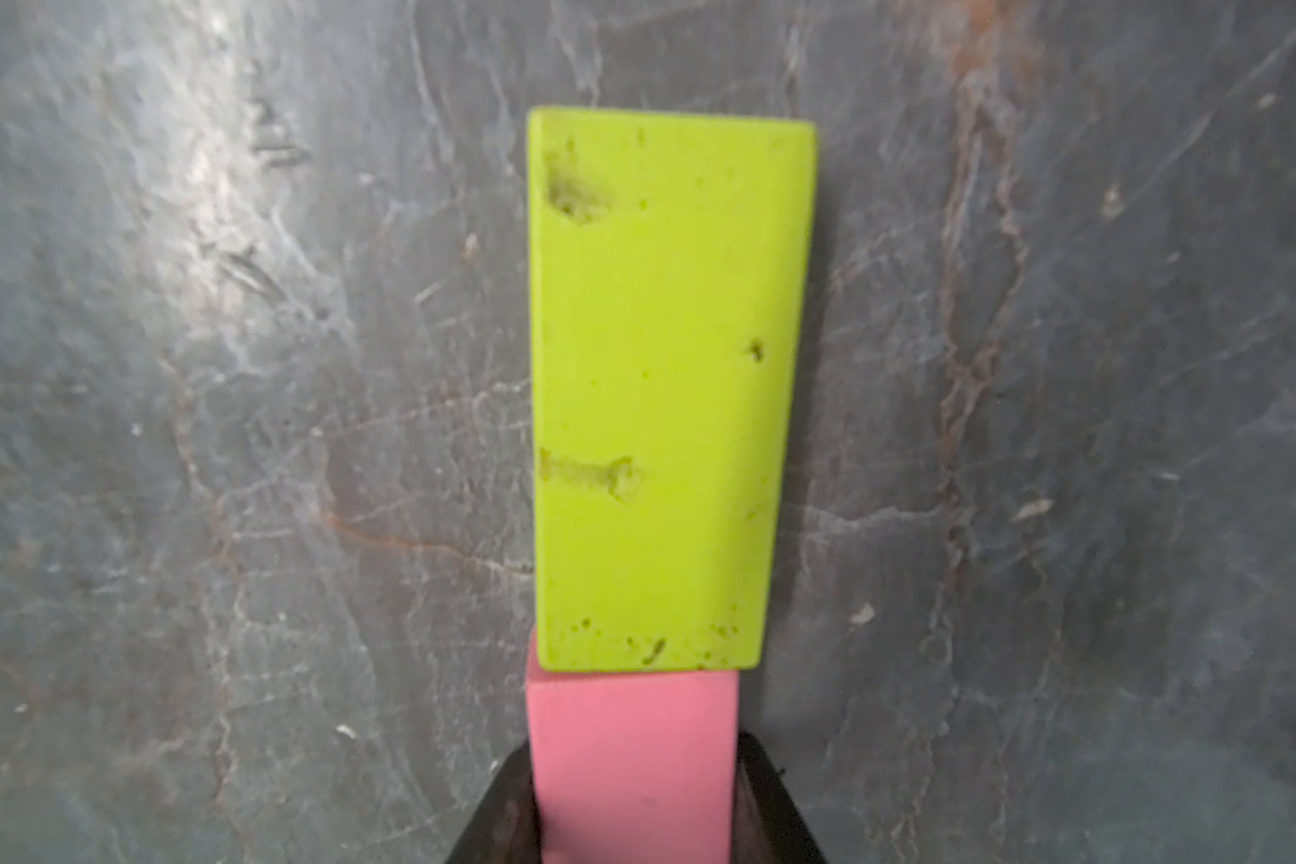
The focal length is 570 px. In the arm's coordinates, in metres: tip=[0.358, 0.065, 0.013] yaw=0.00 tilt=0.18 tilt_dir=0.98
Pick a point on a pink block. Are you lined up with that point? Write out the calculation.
Pink block: at (633, 854)
Spot straight below the gripper: (631, 791)
Error right in the image ≈ 0.000 m
Error up in the image ≈ 0.001 m
Image right, in the arm's axes = (cos(yaw), sin(yaw)) = (cos(0.00), sin(0.00)) = (1.000, 0.000)
Image up, in the arm's axes = (-sin(yaw), cos(yaw)) = (0.000, 1.000)
Move = error right × image right + error up × image up = 0.000 × (1.000, 0.000) + 0.001 × (0.000, 1.000) = (0.000, 0.001) m
Target = tip + move = (0.358, 0.065) + (0.000, 0.001) = (0.358, 0.066) m
Length of the move = √(0.000² + 0.001²) = 0.001 m
Lined up (within 0.02 m)? 0.001 < 0.02, so yes
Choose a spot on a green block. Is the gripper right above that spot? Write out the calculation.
Green block: at (664, 387)
Spot straight below the gripper: (631, 791)
Error right in the image ≈ 0.003 m
Error up in the image ≈ 0.066 m
Image right, in the arm's axes = (cos(yaw), sin(yaw)) = (cos(0.00), sin(0.00)) = (1.000, 0.000)
Image up, in the arm's axes = (-sin(yaw), cos(yaw)) = (0.000, 1.000)
Move = error right × image right + error up × image up = 0.003 × (1.000, 0.000) + 0.066 × (0.000, 1.000) = (0.003, 0.066) m
Target = tip + move = (0.358, 0.065) + (0.003, 0.066) = (0.361, 0.131) m
Length of the move = √(0.003² + 0.066²) = 0.066 m
Lined up (within 0.02 m)? 0.066 ≥ 0.02, so no
